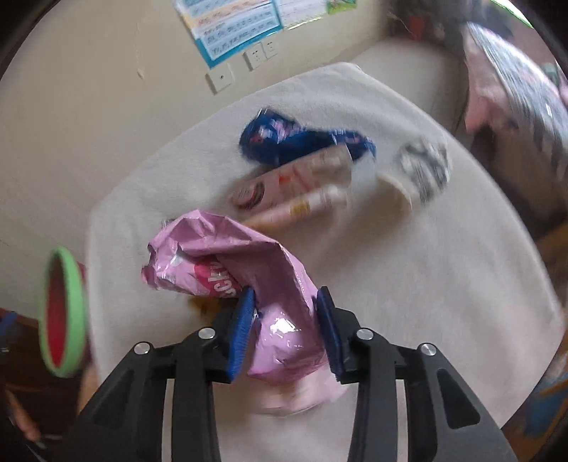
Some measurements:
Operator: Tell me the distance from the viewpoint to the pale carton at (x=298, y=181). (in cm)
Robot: 16.2
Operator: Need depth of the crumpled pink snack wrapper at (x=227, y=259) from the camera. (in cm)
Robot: 12.1
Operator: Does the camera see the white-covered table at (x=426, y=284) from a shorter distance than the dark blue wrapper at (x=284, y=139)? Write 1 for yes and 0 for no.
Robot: 1
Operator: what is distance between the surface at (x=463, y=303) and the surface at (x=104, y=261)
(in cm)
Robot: 40.3
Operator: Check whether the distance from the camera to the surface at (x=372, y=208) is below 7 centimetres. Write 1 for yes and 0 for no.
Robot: 0
